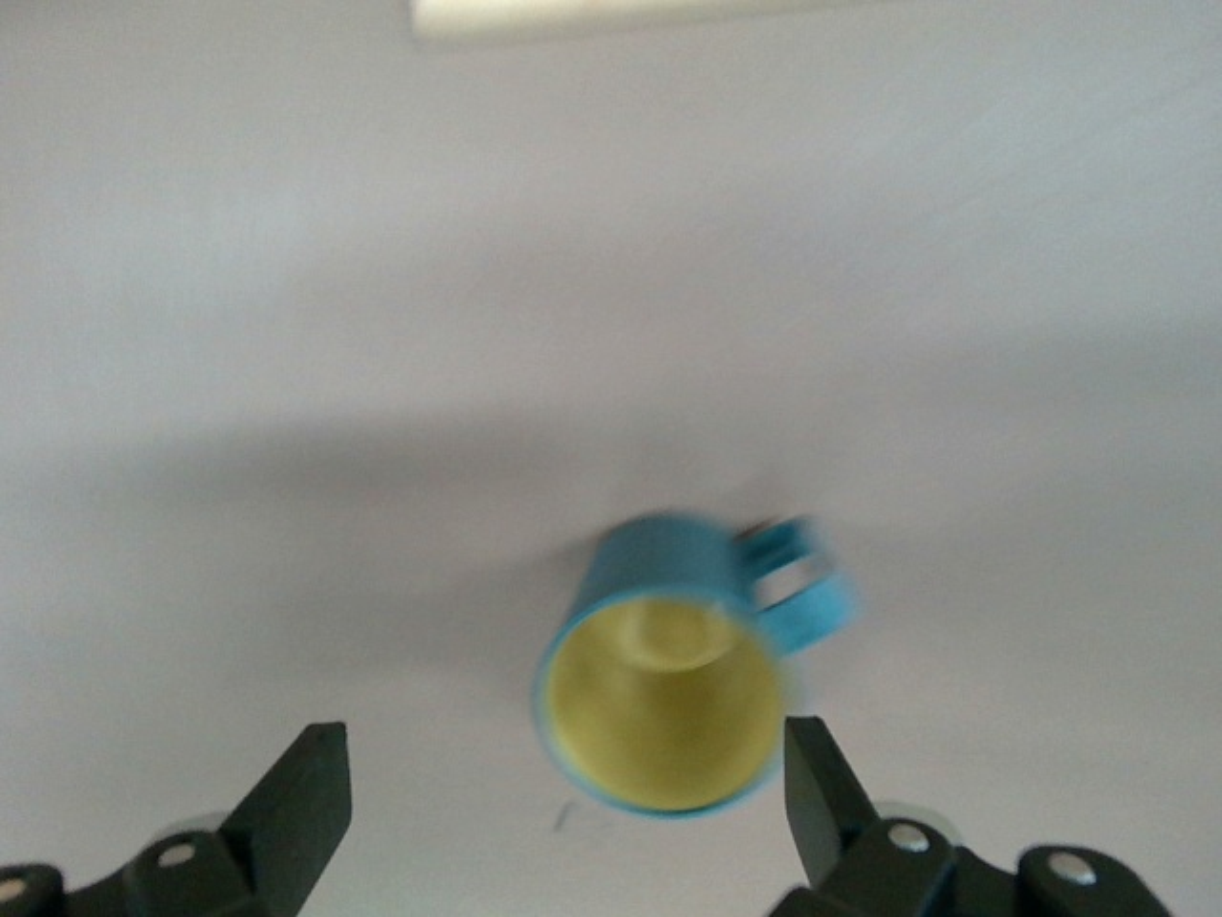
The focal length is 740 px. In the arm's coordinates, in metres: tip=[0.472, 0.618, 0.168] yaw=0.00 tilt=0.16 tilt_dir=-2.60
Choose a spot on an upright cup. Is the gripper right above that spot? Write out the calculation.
Upright cup: pixel (673, 669)
Spot straight below the gripper: (619, 578)
Gap right in the image ~ 0.016 m
Gap up in the image ~ -0.060 m
Image right, in the arm's axes = (cos(yaw), sin(yaw)) = (cos(0.00), sin(0.00)) = (1.000, 0.000)
Image up, in the arm's axes = (-sin(yaw), cos(yaw)) = (0.000, 1.000)
Move = gap right * image right + gap up * image up = 0.016 * (1.000, 0.000) + (-0.060) * (0.000, 1.000) = (0.016, -0.060) m
Goal = tip + move = (0.472, 0.618) + (0.016, -0.060) = (0.488, 0.558) m
Length of the move = sqrt(0.016**2 + (-0.060)**2) = 0.062 m
Lined up (within 0.02 m)? 0.062 >= 0.02, so no
